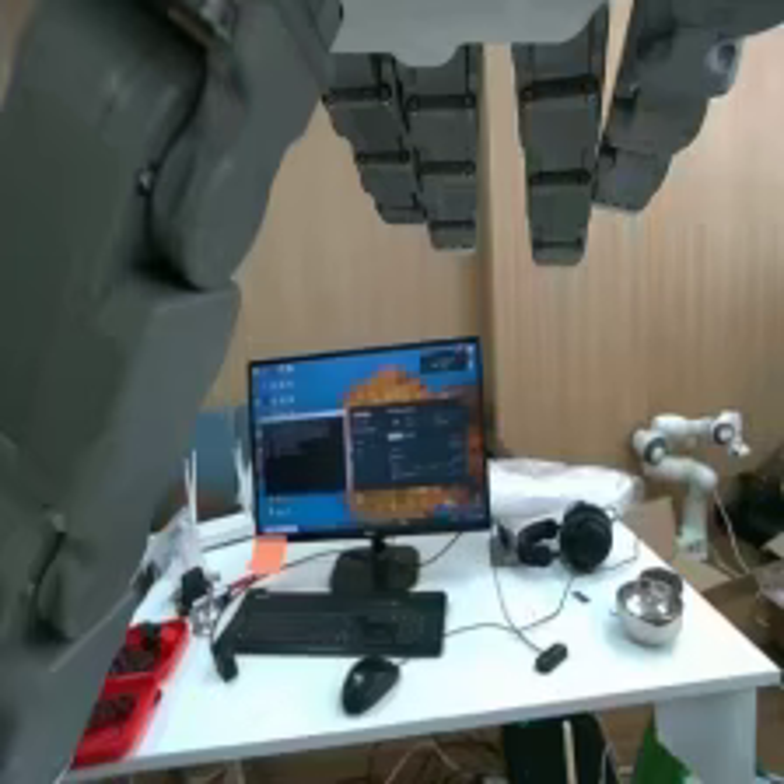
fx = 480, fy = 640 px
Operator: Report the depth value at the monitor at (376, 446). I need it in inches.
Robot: 42.9 inches.
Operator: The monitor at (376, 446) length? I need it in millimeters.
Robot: 534 millimeters.
